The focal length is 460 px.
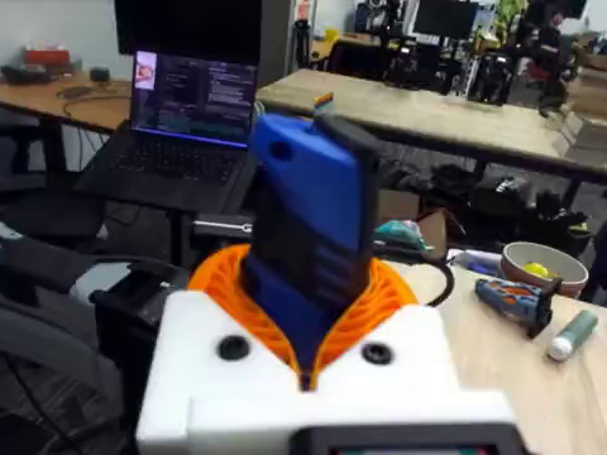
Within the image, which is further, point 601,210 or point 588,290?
point 601,210

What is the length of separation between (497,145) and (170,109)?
137.2 centimetres

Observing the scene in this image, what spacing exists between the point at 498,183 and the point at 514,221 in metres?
0.260

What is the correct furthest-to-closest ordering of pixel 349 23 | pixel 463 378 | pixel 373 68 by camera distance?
pixel 349 23 → pixel 373 68 → pixel 463 378

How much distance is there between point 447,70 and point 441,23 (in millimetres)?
512

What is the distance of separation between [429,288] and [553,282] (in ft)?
0.609

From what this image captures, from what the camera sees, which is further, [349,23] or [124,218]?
[349,23]

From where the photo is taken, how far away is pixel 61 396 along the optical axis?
1494mm

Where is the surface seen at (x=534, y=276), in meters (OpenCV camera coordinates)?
(0.406, 0.086, 0.825)

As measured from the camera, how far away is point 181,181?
1.016 m

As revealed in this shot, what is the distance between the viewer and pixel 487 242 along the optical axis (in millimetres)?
2329

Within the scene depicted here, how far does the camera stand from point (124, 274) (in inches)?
15.39

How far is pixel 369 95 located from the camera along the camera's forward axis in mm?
2433

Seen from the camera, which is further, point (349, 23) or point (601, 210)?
point (349, 23)

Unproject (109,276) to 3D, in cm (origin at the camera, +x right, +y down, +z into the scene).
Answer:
(-16.3, 4.1, 38.7)

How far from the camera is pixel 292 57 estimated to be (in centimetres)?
307.5

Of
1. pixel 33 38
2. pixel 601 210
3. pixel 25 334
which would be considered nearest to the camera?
pixel 25 334

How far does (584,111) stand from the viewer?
7.088ft

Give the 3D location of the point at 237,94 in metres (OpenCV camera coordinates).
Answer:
(-0.156, -0.314, 1.078)

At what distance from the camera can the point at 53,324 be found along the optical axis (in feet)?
1.318

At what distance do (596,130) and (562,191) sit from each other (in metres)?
1.582

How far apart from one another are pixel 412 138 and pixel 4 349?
1.784 metres

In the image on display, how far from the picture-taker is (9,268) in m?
0.387
